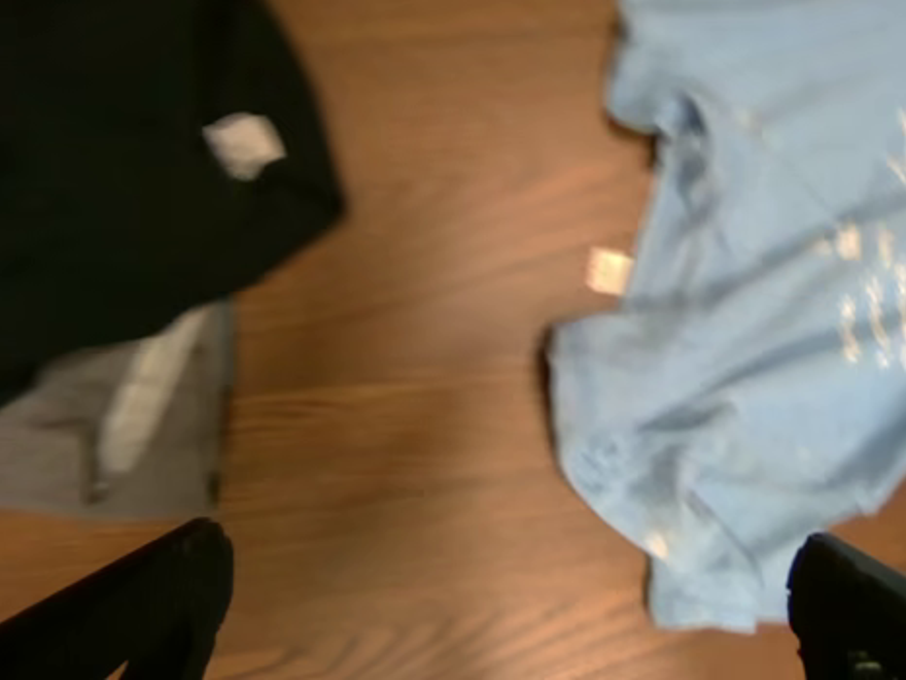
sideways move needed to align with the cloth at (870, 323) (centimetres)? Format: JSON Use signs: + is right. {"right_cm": 24.9}
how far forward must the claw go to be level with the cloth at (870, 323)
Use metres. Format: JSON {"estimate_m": 0.331}
